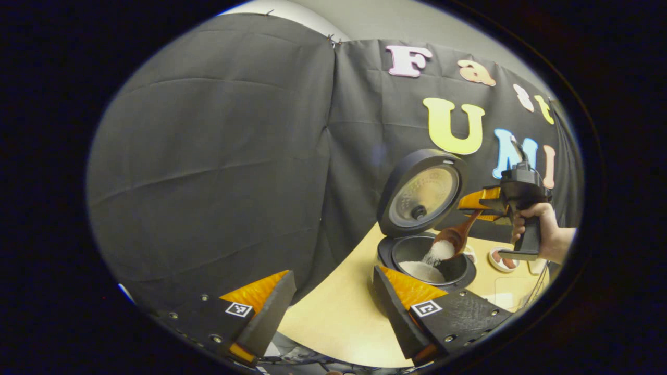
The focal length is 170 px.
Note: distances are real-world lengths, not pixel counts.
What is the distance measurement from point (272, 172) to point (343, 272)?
533 millimetres

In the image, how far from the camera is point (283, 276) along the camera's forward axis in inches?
5.00

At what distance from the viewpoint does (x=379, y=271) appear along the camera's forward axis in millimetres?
130

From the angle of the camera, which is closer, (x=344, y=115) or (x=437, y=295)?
(x=437, y=295)

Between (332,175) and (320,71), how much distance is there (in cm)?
73.8

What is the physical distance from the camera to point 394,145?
2.639 ft

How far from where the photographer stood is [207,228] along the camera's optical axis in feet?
1.548

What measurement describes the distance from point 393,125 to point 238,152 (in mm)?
749

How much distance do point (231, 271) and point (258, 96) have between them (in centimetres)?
86.4

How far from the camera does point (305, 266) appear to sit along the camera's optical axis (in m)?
0.931

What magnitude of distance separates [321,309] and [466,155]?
946 mm

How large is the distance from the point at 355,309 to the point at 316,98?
41.22 inches

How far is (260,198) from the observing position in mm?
657

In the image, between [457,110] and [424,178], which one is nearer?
[424,178]

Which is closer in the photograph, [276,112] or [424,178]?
[424,178]

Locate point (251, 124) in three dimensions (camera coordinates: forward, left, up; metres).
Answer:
(0.551, 0.338, 0.303)

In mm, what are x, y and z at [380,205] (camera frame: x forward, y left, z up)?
(381, -104, -37)

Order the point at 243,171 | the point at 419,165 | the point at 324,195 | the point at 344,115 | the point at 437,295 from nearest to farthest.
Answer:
the point at 437,295 < the point at 419,165 < the point at 243,171 < the point at 344,115 < the point at 324,195

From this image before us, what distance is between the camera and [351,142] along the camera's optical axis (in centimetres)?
88.6

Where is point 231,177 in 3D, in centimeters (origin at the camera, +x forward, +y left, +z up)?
(53.8, 39.5, 6.2)

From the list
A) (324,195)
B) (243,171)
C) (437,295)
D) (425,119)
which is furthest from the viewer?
(324,195)

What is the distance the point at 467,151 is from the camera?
62.8 cm

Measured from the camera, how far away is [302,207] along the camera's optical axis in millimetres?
853
